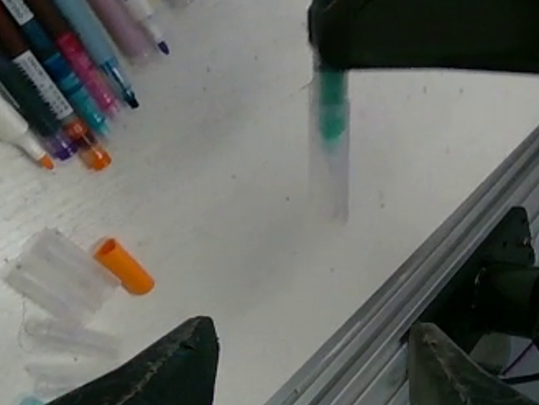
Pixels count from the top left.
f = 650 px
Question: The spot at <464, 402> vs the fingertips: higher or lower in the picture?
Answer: Lower

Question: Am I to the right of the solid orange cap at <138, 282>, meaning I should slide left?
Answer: Yes

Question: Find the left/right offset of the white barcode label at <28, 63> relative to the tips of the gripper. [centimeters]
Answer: Left 12.1cm

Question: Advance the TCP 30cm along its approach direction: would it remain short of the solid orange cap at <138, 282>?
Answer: No

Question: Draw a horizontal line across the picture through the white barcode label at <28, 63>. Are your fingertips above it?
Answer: No

